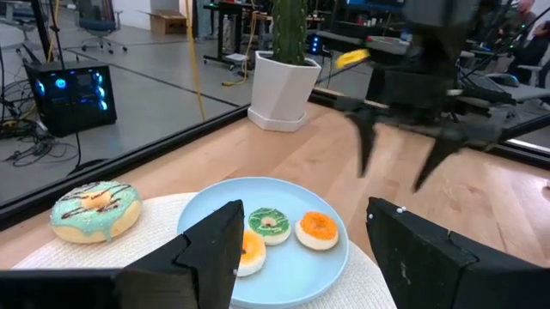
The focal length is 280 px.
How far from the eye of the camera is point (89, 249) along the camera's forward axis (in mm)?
277

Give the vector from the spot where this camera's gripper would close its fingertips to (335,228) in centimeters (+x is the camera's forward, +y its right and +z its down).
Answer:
(20.9, 5.7, 6.3)

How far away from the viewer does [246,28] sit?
4602 mm

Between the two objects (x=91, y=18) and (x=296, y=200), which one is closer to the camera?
(x=296, y=200)

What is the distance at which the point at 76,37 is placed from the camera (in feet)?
13.45

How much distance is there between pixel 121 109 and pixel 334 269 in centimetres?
278.7

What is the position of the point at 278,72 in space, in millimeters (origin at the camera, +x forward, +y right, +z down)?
(517, 3, -158)

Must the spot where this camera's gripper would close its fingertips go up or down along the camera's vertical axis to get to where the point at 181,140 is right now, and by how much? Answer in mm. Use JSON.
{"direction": "up", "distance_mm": 48}

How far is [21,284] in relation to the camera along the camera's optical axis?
35 mm

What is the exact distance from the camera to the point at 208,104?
2926 mm

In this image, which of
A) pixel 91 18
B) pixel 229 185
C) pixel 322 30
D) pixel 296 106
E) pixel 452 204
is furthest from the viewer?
pixel 91 18

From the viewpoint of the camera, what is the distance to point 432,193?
45.1cm

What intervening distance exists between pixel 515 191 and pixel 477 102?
41.8 cm

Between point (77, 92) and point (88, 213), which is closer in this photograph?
point (88, 213)

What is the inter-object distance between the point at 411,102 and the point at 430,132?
0.06 meters

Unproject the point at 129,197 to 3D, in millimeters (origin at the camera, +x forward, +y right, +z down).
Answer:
(308, -165, 45)

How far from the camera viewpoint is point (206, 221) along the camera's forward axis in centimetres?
8.4

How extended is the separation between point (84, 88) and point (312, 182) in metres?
2.31

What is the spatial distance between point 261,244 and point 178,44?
5.79m

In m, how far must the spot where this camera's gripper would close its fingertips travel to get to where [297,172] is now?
0.35

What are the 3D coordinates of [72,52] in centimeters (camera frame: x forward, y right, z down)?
(369.4, -274.7, -140.3)

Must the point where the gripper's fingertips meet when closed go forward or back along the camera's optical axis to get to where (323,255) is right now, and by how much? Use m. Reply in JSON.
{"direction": "forward", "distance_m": 0.194}

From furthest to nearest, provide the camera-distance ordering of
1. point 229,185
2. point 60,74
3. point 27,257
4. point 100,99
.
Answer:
1. point 100,99
2. point 60,74
3. point 229,185
4. point 27,257

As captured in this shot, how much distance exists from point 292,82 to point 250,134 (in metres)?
0.13

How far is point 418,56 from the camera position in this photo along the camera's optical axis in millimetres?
319

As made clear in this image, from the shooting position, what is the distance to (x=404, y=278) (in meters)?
0.08
